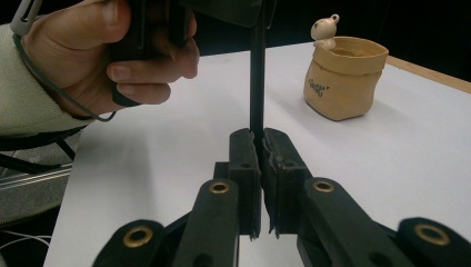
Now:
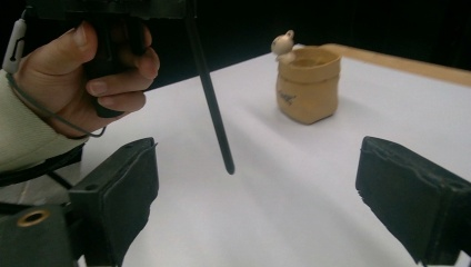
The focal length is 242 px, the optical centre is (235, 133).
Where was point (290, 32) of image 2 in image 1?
[336, 16]
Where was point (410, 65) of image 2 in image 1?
[449, 79]
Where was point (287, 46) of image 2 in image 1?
[330, 30]
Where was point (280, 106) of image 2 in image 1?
[307, 97]
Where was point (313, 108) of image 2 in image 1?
[345, 104]
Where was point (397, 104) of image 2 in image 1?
[435, 115]
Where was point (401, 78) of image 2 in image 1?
[440, 90]
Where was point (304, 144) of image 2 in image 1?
[330, 140]
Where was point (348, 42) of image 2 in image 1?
hidden
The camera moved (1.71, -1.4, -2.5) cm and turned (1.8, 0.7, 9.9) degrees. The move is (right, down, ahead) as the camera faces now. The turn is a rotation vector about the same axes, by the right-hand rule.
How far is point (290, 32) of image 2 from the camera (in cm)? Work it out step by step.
Match in image 1: (336, 16)
Lens distortion: small
Corrected for the turn = (336, 16) rotated by (-1.8, -0.7, -9.9) degrees = (311, 11)
Shift in x = 311 − 290 = 21 px
Pixels from centre = 311 − 235 = 76 px
Depth = (focal length × move right − pixels from centre × move ahead) / shift = (242 × 1.71 − 76 × (-2.5)) / 21 = (413.82 − (-190)) / 21 = 603.82 / 21 = 28.8 cm
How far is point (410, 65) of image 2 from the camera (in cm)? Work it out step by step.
Match in image 1: (449, 79)
Lens distortion: small
Corrected for the turn = (449, 79) rotated by (-1.8, -0.7, -9.9) degrees = (430, 52)
Shift in x = 430 − 410 = 20 px
Pixels from centre = 430 − 235 = 195 px
Depth = (focal length × move right − pixels from centre × move ahead) / shift = (242 × 1.71 − 195 × (-2.5)) / 20 = (413.82 − (-487.5)) / 20 = 901.32 / 20 = 45.1 cm
